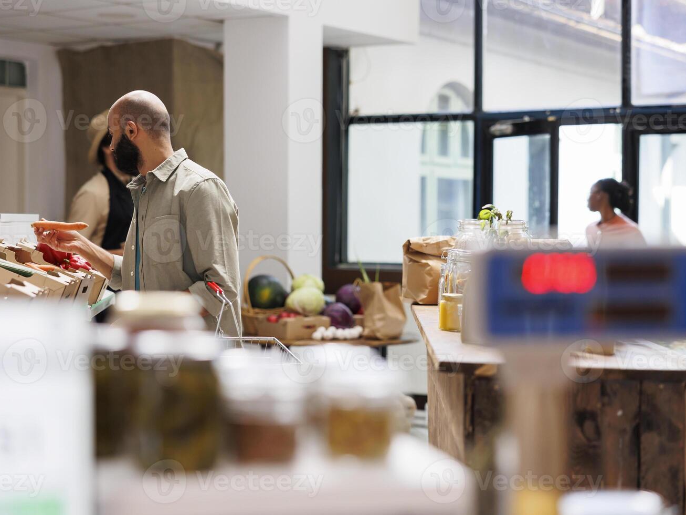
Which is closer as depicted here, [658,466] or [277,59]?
[658,466]

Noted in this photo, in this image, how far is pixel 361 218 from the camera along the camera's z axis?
592 cm

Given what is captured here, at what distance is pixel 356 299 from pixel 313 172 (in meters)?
0.92

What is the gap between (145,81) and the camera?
5.39 metres

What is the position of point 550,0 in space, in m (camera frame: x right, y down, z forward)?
(1.40, -1.73, 5.54)

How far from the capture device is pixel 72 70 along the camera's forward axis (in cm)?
558

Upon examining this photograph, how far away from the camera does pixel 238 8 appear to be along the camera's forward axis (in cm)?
469

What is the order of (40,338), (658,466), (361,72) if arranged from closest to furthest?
(40,338) → (658,466) → (361,72)

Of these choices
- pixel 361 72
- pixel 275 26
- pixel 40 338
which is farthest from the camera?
pixel 361 72

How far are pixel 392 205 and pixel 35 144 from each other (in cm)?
251

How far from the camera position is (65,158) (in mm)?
5689

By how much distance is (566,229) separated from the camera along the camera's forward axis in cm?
531

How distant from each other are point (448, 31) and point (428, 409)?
140 inches

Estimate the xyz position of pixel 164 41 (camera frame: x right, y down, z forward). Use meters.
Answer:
(-1.15, -1.39, 5.29)

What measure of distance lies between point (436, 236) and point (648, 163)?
8.63 ft

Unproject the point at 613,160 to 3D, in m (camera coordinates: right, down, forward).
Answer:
(1.72, -0.62, 5.25)

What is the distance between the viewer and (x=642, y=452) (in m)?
1.77

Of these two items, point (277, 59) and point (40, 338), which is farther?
point (277, 59)

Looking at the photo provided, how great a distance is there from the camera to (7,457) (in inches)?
30.1

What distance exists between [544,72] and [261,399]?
503cm

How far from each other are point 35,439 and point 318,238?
447 cm

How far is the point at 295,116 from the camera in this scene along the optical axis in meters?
5.05

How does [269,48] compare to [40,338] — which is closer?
[40,338]
